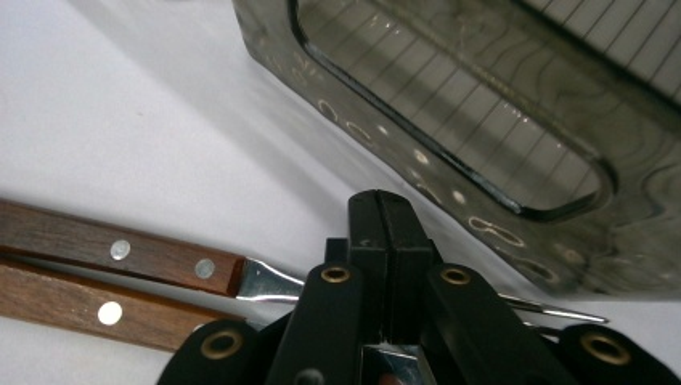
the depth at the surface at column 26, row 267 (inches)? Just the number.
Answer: 4.0
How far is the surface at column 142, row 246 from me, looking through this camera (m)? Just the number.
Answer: 0.105
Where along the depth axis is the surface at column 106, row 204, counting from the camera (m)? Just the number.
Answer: 0.117
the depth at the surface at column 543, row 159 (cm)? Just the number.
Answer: 12.6
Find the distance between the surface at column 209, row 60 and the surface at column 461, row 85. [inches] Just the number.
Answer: 3.9
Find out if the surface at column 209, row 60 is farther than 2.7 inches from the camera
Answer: Yes.
